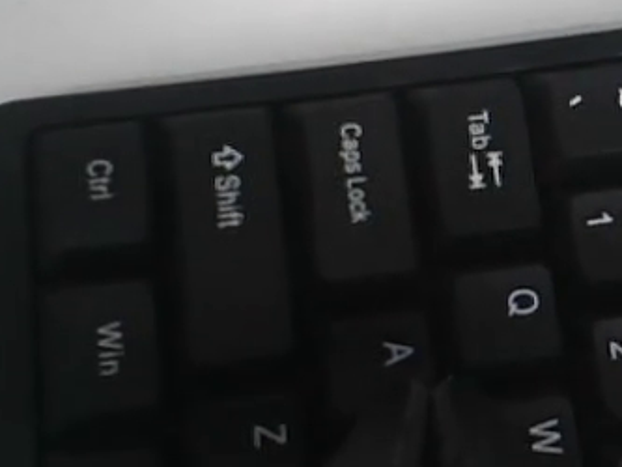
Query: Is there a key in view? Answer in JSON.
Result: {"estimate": true}
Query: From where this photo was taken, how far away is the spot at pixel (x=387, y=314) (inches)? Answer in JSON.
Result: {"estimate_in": 5.2}
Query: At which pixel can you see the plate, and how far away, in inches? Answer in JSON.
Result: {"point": null, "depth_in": null}
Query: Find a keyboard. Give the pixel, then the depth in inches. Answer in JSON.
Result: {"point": [253, 219], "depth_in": 5.4}
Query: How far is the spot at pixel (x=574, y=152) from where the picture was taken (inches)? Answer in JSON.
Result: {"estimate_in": 5.3}
